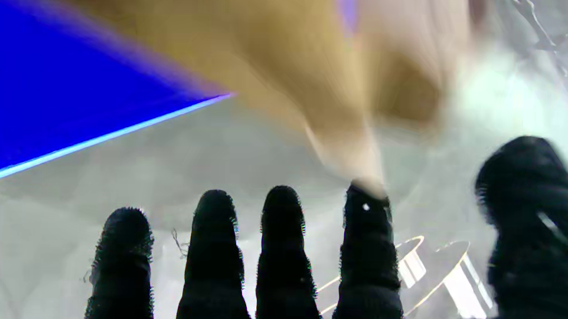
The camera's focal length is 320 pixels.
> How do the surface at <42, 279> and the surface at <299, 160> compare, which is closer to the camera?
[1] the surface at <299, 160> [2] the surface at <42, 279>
[2] the surface at <42, 279>
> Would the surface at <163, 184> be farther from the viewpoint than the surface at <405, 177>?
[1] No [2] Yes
[1] No
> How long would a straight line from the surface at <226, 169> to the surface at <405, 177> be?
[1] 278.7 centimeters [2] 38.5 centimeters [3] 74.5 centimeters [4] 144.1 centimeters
[2] 38.5 centimeters
